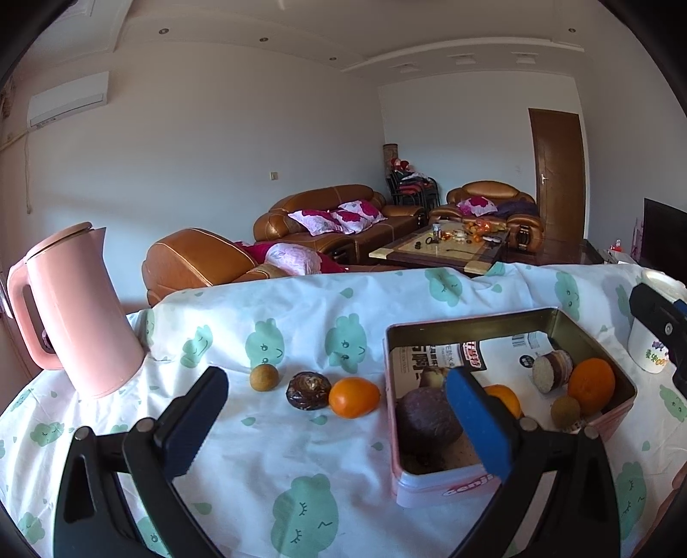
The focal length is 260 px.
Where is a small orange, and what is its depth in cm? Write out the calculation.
Location: (354, 398)
Opposite edges: (328, 397), (380, 397)
Apparent span = 380 - 328 = 52 px
Physical span ≈ 4.1 cm
Depth = focal length * physical span / apparent span = 260 * 4.1 / 52 = 20.5 cm
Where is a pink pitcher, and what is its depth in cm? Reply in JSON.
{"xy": [115, 355], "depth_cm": 24.9}
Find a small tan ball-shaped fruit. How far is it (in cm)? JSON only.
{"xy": [263, 378], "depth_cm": 23.4}
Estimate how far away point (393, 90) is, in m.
3.60
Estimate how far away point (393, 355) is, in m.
0.24
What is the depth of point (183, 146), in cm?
181.7
